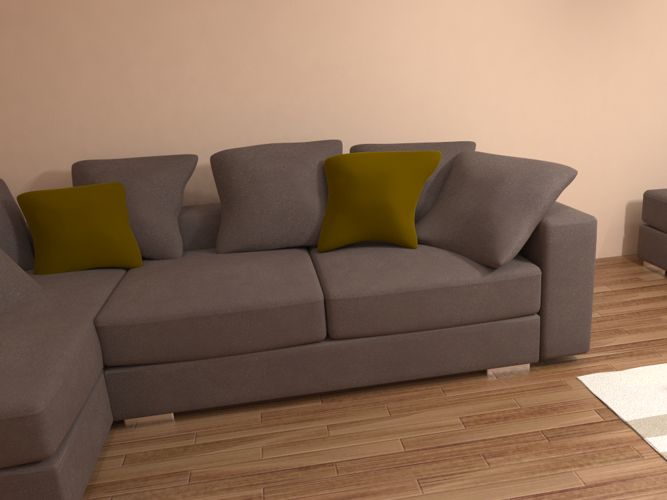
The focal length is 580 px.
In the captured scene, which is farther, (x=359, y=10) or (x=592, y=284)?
(x=359, y=10)

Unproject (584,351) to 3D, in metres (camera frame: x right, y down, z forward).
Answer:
(1.23, 0.50, 2.84)

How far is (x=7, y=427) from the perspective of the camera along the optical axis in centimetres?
185

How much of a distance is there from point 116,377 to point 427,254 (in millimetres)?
1557

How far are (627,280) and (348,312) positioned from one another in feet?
7.56

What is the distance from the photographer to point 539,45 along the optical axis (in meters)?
3.84

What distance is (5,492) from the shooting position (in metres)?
1.91

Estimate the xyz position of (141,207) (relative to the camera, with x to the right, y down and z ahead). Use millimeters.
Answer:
(-1069, -237, 3207)

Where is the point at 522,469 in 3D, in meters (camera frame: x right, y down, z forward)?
(0.71, 0.82, 2.17)

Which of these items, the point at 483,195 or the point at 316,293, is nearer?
the point at 316,293

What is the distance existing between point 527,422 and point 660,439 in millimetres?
491

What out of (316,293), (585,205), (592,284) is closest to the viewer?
(316,293)

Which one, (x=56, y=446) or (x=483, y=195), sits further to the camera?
(x=483, y=195)

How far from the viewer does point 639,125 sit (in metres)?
4.09

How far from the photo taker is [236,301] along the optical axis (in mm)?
2529

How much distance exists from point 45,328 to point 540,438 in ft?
6.74

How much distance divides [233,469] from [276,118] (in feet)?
7.36

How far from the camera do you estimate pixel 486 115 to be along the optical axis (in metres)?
3.92

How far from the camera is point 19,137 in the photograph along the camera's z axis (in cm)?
355

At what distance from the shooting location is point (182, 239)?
340 centimetres

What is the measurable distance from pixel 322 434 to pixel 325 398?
0.29 meters

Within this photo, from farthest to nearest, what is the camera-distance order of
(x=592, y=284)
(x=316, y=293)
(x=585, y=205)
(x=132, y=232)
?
(x=585, y=205) > (x=132, y=232) > (x=592, y=284) > (x=316, y=293)

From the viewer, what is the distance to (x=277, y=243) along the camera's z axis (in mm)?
3198
